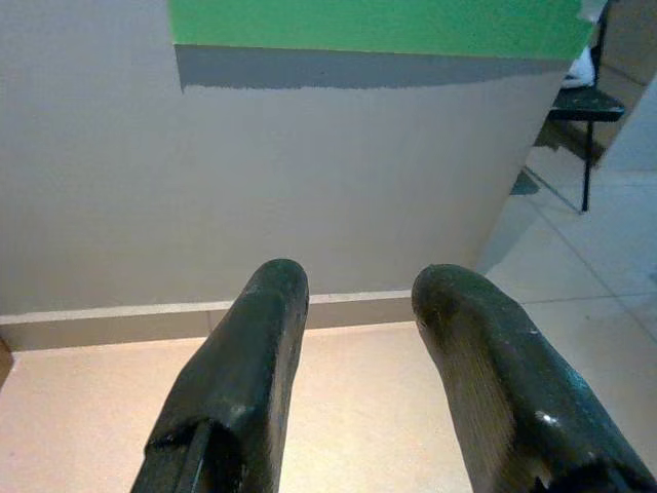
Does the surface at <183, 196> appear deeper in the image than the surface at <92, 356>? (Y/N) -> N.
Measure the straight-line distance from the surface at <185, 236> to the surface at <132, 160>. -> About 16.8 centimetres.
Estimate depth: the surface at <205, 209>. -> About 70.2 centimetres.
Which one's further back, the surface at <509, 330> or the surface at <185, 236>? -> The surface at <185, 236>.
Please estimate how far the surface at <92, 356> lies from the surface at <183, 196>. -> About 42.2 centimetres.
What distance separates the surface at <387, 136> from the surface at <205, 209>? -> About 32.0 centimetres.
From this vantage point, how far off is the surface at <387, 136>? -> About 65.2 centimetres.
